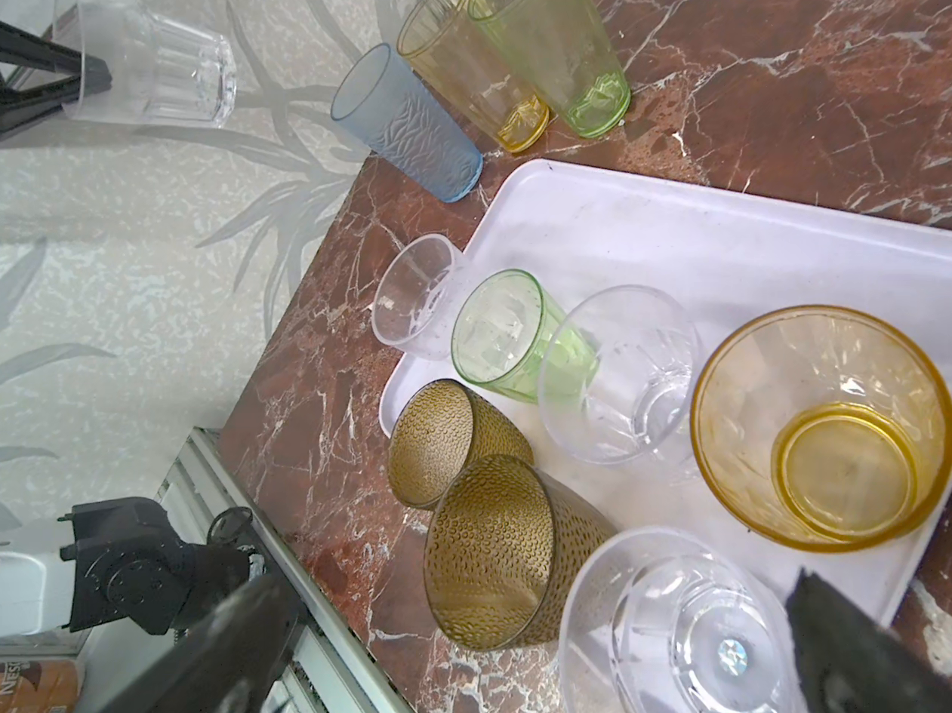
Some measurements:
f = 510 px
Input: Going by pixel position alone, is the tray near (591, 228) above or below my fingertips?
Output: In the picture, the tray near (591, 228) is above the fingertips.
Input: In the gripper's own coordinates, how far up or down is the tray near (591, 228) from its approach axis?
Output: Go 1.7in down.
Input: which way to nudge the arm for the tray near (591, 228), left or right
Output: Right, I think.
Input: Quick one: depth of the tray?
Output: Depth: 16.3in.
